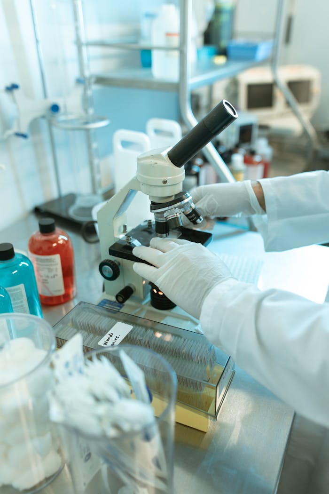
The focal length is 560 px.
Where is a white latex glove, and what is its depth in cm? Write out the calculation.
Position in the image: (182, 270)
Opposite edges: (133, 249), (215, 285)
Apparent size = √((215 - 133)² + (285 - 249)²) = 90 px
Physical size ≈ 12.9 cm
Depth = focal length · physical size / apparent size = 560 · 12.9 / 90 = 80.3 cm
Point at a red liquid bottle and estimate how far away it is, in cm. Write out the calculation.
Position in the image: (52, 263)
Opposite edges: (46, 218), (58, 303)
Apparent size = √((58 - 46)² + (303 - 218)²) = 86 px
Physical size ≈ 14.4 cm
Depth = focal length · physical size / apparent size = 560 · 14.4 / 86 = 93.8 cm
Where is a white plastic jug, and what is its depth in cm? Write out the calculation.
Position in the image: (129, 169)
Opposite edges: (125, 129), (137, 225)
Apparent size = √((137 - 125)² + (225 - 129)²) = 97 px
Physical size ≈ 20.0 cm
Depth = focal length · physical size / apparent size = 560 · 20.0 / 97 = 115.5 cm
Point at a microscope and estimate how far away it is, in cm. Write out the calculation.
Position in the image: (164, 222)
Opposite edges: (119, 309), (223, 99)
Apparent size = √((223 - 119)² + (309 - 99)²) = 234 px
Physical size ≈ 36.3 cm
Depth = focal length · physical size / apparent size = 560 · 36.3 / 234 = 86.9 cm
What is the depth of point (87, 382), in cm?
61.7
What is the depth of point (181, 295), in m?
0.796
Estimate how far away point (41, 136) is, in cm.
125.5
